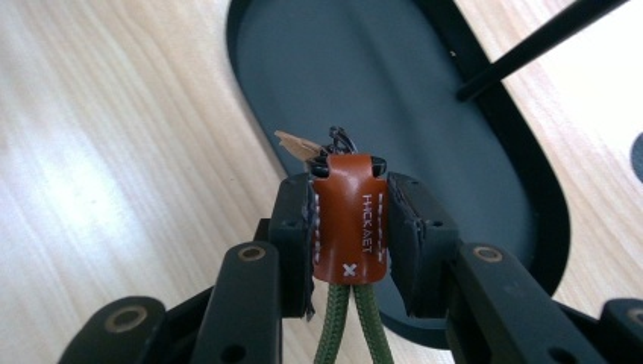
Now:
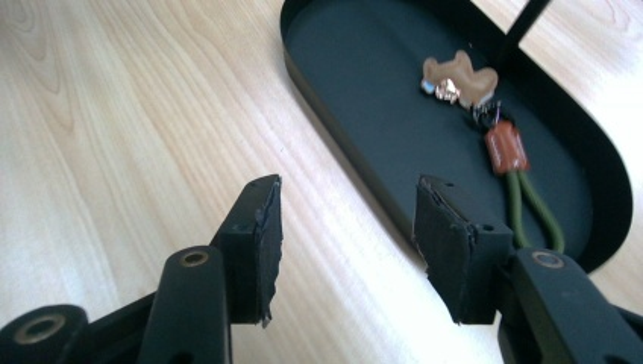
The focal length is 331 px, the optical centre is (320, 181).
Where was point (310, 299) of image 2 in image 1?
hidden
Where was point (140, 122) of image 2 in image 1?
[79, 140]
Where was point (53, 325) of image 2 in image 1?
on the gripper
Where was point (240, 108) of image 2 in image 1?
[187, 127]
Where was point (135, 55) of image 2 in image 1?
[63, 51]
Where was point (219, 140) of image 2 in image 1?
[165, 166]
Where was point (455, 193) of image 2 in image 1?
on the gripper
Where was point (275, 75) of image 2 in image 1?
[225, 85]
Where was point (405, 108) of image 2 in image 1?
[367, 134]
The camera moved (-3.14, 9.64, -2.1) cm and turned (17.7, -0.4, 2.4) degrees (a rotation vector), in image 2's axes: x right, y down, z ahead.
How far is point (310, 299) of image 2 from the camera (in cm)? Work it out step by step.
Match in image 1: hidden, so can't triangulate
Depth: about 20.8 cm
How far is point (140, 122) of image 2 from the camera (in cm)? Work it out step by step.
Match in image 1: (79, 140)
Lens distortion: small
With the camera's turn undone = (79, 140) rotated by (-17.7, 0.4, -2.4) degrees = (80, 253)
Disparity in y = 253 - 122 = 131 px
Pixels from centre = 253 - 181 = 72 px
Depth = (focal length * move down - pixels from centre * move ahead) / disparity = (331 * 9.64 - 72 * (-2.1)) / 131 = (3190.84 - (-151.2)) / 131 = 3342.04 / 131 = 25.5 cm
